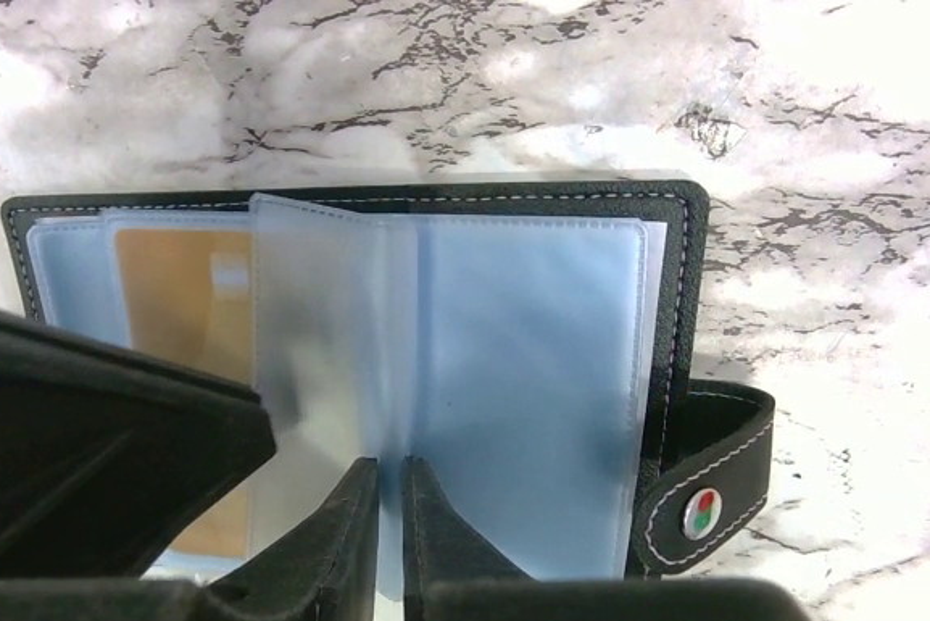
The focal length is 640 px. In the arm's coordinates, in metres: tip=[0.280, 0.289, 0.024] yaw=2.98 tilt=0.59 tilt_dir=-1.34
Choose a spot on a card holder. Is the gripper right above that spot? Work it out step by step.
Card holder: pixel (387, 218)
Going straight down, the gripper lands at: (403, 457)
Error right in the image ≈ 0.001 m
Error up in the image ≈ 0.058 m
Image right, in the arm's axes = (cos(yaw), sin(yaw)) = (cos(2.98), sin(2.98)) = (-0.987, 0.161)
Image up, in the arm's axes = (-sin(yaw), cos(yaw)) = (-0.161, -0.987)
Move = error right · image right + error up · image up = 0.001 · (-0.987, 0.161) + 0.058 · (-0.161, -0.987) = (-0.010, -0.057) m
Target = tip + move = (0.280, 0.289) + (-0.010, -0.057) = (0.270, 0.232) m
Distance to move = √((-0.010)² + (-0.057)²) = 0.058 m
Lined up (within 0.02 m)? 0.058 ≥ 0.02, so no
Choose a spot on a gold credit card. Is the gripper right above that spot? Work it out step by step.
Gold credit card: pixel (182, 278)
Going straight down, the gripper lands at: (403, 457)
Error right in the image ≈ -0.047 m
Error up in the image ≈ 0.045 m
Image right, in the arm's axes = (cos(yaw), sin(yaw)) = (cos(2.98), sin(2.98)) = (-0.987, 0.161)
Image up, in the arm's axes = (-sin(yaw), cos(yaw)) = (-0.161, -0.987)
Move = error right · image right + error up · image up = -0.047 · (-0.987, 0.161) + 0.045 · (-0.161, -0.987) = (0.039, -0.052) m
Target = tip + move = (0.280, 0.289) + (0.039, -0.052) = (0.319, 0.237) m
Distance to move = √(0.039² + (-0.052)²) = 0.065 m
Lined up (within 0.02 m)? 0.065 ≥ 0.02, so no
